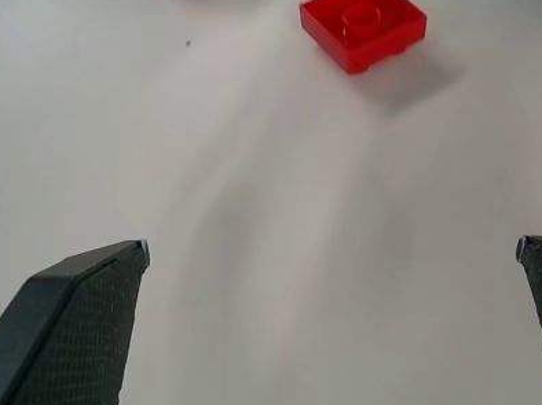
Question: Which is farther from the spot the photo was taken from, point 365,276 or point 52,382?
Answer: point 365,276

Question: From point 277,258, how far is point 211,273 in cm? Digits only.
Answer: 1.9

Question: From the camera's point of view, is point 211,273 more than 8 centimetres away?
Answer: Yes.

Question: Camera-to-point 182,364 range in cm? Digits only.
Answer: 13.9

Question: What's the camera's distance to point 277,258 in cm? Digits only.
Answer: 15.3

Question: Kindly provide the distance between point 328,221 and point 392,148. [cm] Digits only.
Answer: 3.2

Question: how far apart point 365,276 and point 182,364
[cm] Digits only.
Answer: 5.3

